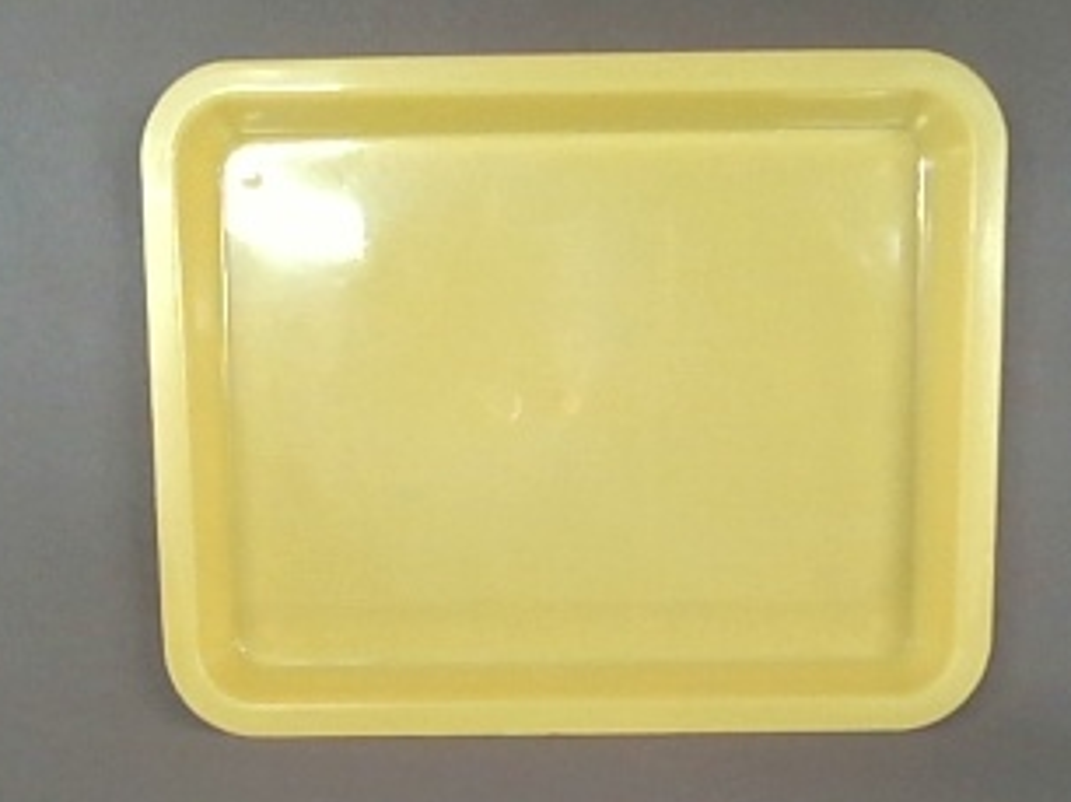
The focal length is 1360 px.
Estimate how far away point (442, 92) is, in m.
0.524
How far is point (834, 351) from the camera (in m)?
0.555
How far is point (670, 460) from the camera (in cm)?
56.2
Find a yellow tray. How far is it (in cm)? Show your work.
Pixel: (572, 372)
Opposite edges: (154, 398), (994, 389)
Span in pixels = √((994 − 154)² + (398 − 389)²) = 840 px
Physical span ≈ 33.5 cm
Distance = focal length × physical span / span in pixels = 1360 × 33.5 / 840 = 54.2 cm
